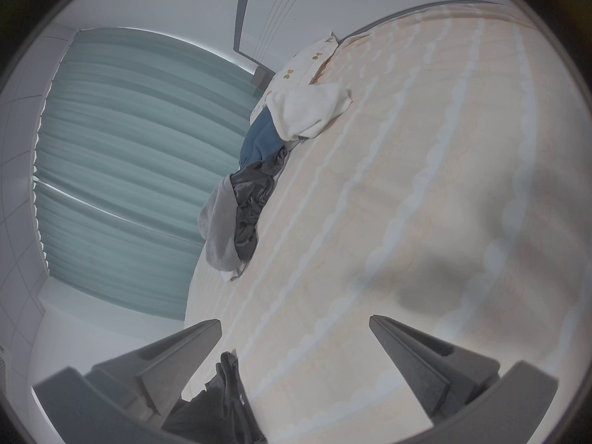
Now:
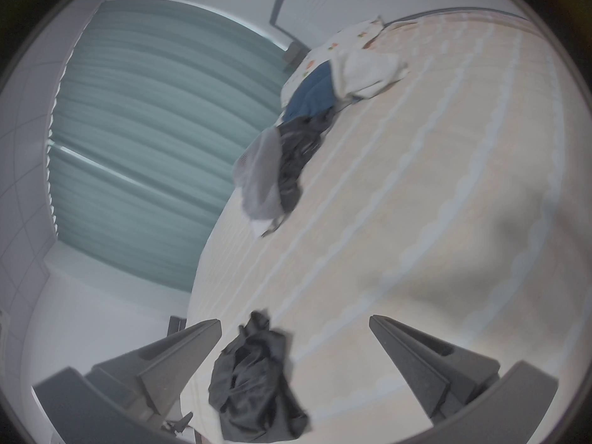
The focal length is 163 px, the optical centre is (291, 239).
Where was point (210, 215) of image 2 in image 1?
[196, 244]
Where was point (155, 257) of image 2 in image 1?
[146, 289]
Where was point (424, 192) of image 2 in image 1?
[341, 262]
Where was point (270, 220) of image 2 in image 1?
[232, 270]
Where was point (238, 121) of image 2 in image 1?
[214, 151]
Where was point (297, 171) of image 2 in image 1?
[254, 218]
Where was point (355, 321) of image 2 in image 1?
[288, 373]
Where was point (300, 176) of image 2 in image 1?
[257, 223]
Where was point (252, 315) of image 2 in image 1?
[224, 355]
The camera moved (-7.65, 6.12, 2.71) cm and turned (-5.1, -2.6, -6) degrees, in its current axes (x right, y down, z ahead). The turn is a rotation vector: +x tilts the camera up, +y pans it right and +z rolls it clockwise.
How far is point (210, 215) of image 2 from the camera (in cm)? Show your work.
Same point in image 1: (196, 244)
Lens distortion: too large to triangulate
Estimated depth ~ 167.5 cm
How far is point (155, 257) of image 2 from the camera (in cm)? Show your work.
Same point in image 1: (146, 289)
Lens distortion: too large to triangulate
Estimated depth ~ 183.1 cm
